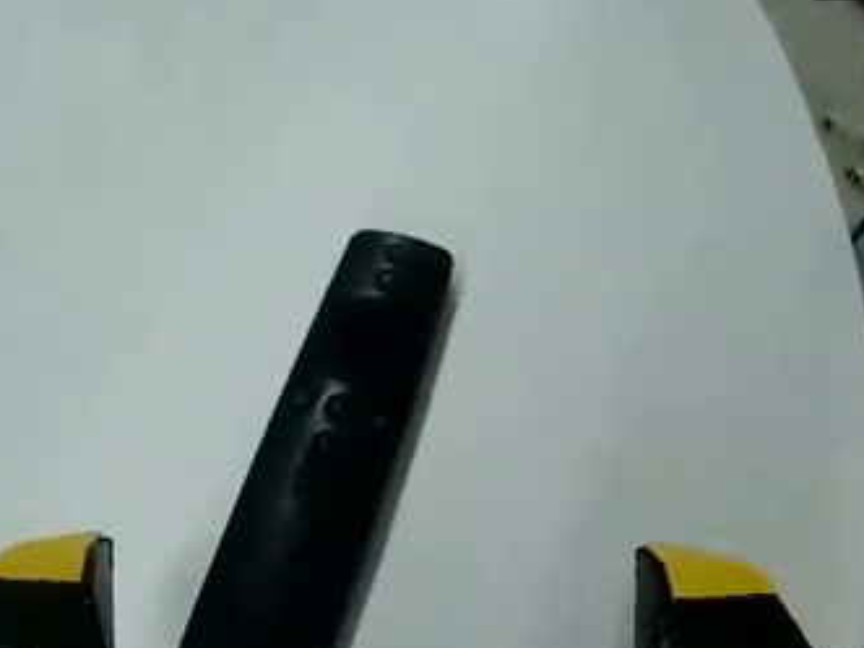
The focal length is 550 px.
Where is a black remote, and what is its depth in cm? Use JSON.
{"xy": [279, 586], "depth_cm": 12.1}
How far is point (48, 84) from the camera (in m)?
0.27
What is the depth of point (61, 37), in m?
0.30
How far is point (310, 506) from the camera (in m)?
0.13
